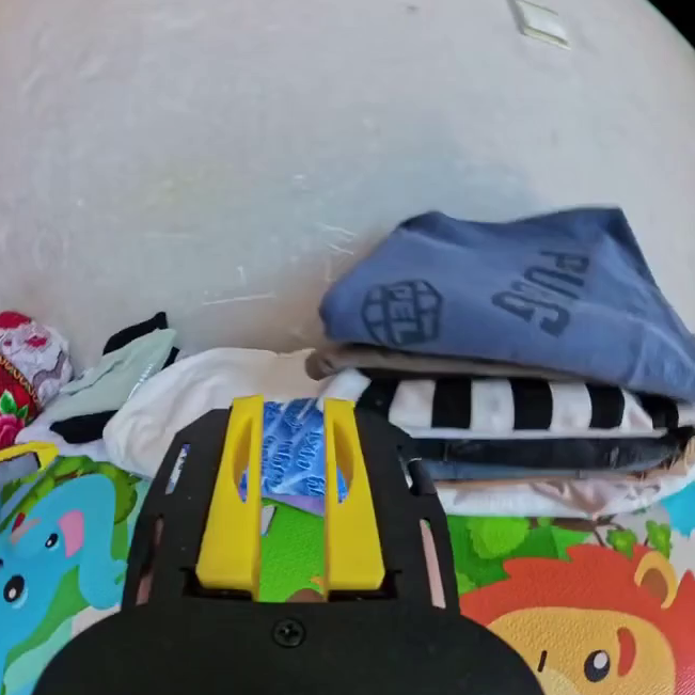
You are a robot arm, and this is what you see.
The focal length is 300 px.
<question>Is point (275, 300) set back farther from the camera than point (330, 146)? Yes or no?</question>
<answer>Yes.</answer>
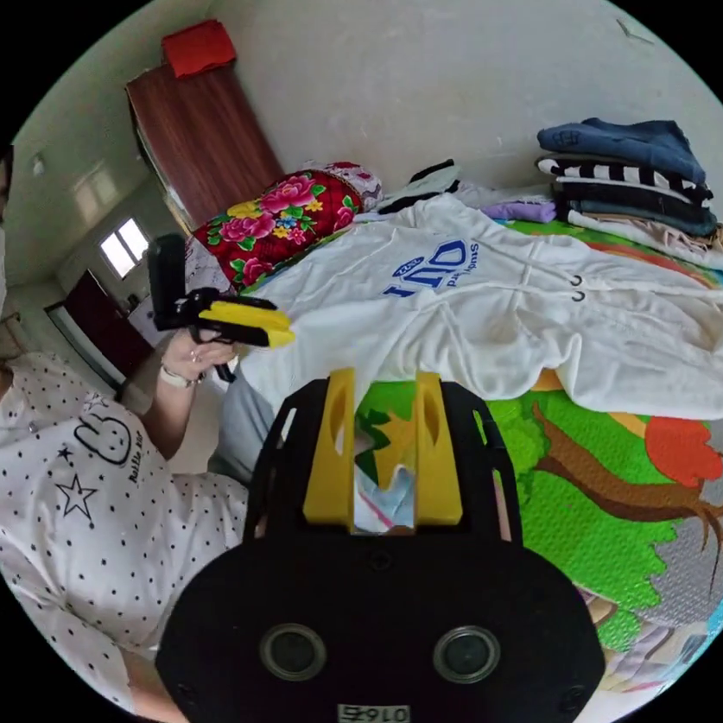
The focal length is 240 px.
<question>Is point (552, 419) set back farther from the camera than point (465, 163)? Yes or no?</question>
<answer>No.</answer>
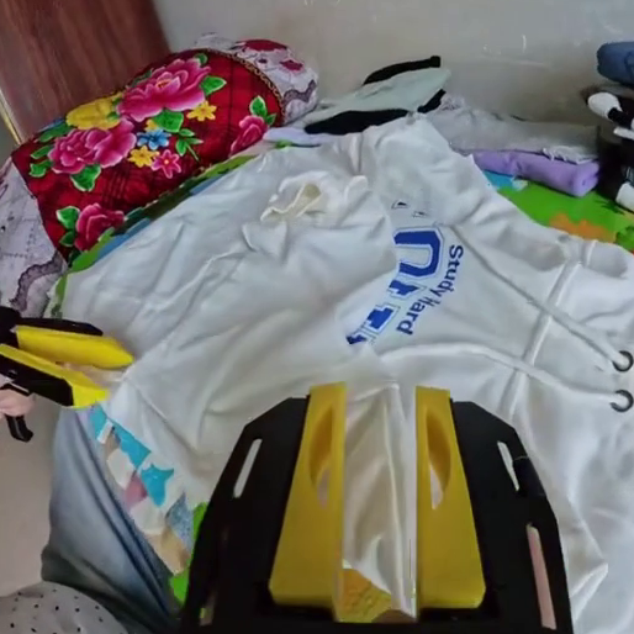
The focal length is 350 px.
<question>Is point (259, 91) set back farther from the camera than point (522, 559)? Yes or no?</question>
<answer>Yes.</answer>
